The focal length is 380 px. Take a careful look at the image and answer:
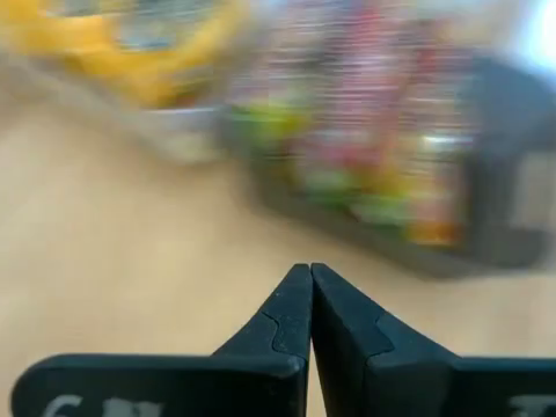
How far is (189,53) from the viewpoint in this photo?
0.24 m

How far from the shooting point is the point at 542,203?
12.20 inches

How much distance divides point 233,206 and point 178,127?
0.07 metres

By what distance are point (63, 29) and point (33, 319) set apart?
7.06 inches

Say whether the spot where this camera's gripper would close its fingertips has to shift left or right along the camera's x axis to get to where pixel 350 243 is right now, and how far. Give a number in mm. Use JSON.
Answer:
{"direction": "right", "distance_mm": 46}

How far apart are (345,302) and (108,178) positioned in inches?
9.84

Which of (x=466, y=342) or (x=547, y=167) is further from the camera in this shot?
(x=547, y=167)

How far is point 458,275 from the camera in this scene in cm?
27.4

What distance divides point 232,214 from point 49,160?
14.4 cm

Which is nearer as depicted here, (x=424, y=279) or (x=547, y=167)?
(x=424, y=279)

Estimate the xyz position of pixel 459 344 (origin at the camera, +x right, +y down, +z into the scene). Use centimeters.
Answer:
(12.5, 9.4, 25.9)

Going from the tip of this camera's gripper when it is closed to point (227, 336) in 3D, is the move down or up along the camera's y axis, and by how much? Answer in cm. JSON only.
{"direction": "down", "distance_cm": 6.6}

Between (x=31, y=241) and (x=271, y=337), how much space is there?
258 millimetres

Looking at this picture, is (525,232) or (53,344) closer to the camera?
(53,344)

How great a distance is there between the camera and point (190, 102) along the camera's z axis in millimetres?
258

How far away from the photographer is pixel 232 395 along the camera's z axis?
0.117 feet

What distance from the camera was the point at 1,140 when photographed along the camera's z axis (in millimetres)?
279

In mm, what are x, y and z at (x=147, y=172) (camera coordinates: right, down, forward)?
(-100, -28, 287)

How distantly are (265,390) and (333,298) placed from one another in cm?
4.8

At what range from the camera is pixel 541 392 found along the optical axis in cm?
3.6

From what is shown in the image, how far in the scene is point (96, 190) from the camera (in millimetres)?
276

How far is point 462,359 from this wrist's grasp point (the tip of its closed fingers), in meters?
0.07

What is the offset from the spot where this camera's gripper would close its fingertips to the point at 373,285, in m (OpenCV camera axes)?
(0.060, 0.035, 0.160)

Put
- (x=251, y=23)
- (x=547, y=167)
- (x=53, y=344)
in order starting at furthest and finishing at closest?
(x=547, y=167) → (x=251, y=23) → (x=53, y=344)

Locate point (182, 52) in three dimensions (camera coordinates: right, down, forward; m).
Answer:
(-0.060, -0.098, 0.234)

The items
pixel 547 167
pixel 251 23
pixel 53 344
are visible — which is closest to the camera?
pixel 53 344

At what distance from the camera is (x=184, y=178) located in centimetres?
29.0
